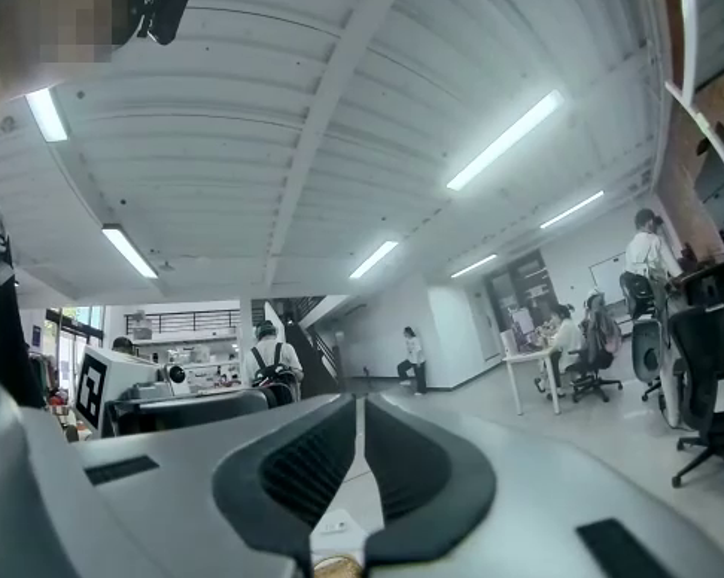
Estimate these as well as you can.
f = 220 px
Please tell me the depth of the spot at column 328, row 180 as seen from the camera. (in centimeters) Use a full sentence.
Measured from the camera, the spot at column 328, row 180 is 222.6 centimeters away.
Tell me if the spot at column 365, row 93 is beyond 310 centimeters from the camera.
No
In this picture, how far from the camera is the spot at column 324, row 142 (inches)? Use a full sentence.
Looking through the camera, the spot at column 324, row 142 is about 70.6 inches away.
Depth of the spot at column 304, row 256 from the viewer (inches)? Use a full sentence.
From where the picture was taken, the spot at column 304, row 256 is about 147.8 inches away.
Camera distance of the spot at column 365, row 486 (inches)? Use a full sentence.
From where the picture was taken, the spot at column 365, row 486 is about 71.6 inches away.
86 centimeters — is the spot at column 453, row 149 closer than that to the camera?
No
